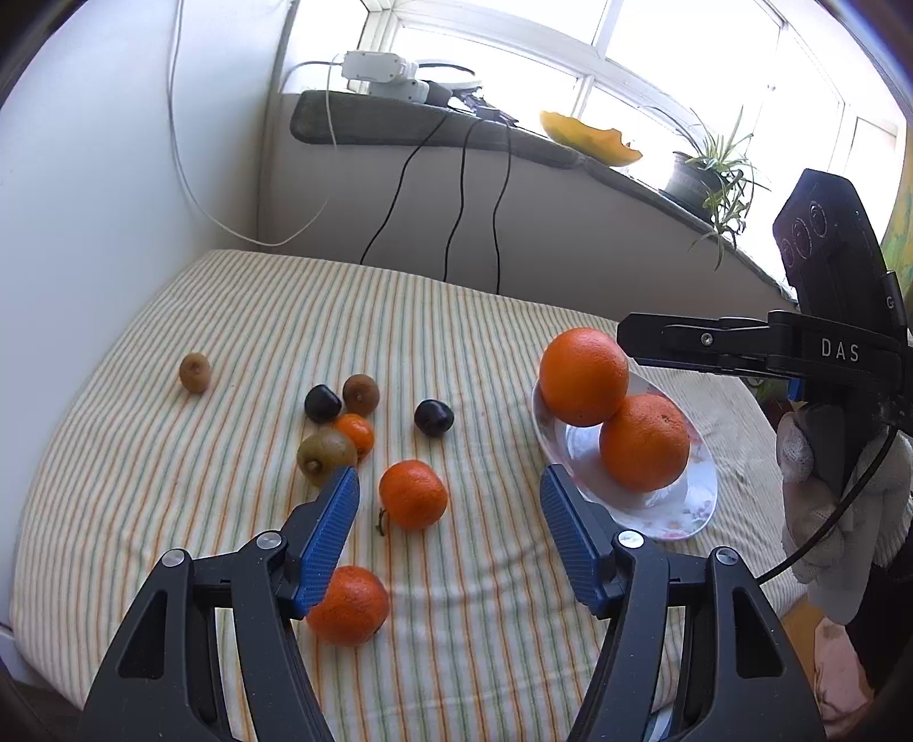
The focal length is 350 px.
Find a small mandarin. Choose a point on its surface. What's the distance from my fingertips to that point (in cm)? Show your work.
Where the fingertips would meet: pixel (449, 468), depth ≈ 13.1 cm
Small mandarin: pixel (354, 433), depth ≈ 19.7 cm
Forward = object depth − fingertip depth = 19.7 − 13.1 = 6.6 cm
Right of the fingertips ≈ -5.5 cm
Down from the fingertips ≈ -0.2 cm
Distance = √(forward² + right² + down²) = √(6.6² + (-5.5)² + (-0.2)²) = 8.6 cm
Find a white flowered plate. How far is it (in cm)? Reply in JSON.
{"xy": [693, 513], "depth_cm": 19.5}
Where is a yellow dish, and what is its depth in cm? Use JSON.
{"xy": [588, 136], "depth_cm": 40.3}
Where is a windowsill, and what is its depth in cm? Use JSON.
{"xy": [399, 123], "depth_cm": 37.7}
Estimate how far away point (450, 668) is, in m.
0.12
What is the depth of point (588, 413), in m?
0.21
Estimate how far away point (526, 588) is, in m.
0.16
